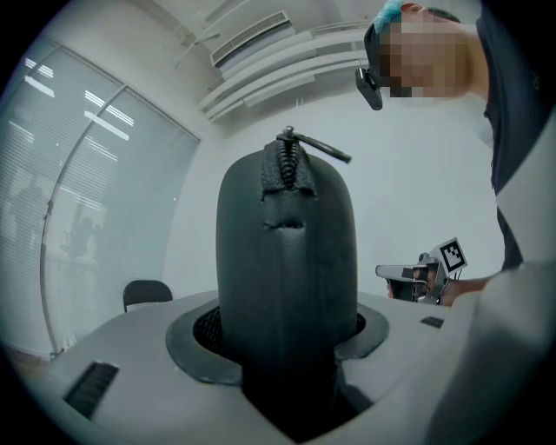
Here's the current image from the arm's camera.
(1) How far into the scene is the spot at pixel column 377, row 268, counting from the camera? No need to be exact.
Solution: 23cm
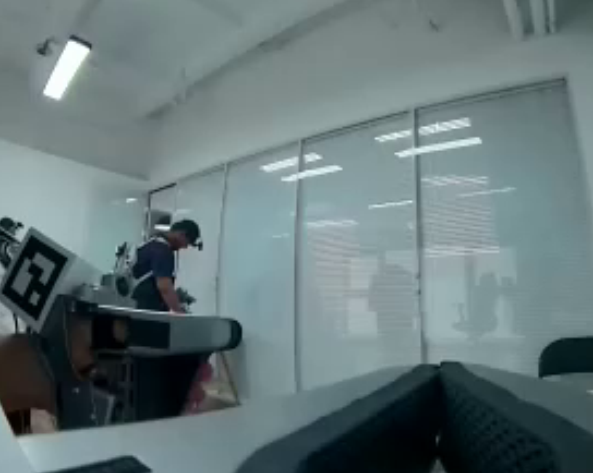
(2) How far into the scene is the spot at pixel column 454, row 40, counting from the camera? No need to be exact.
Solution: 200cm
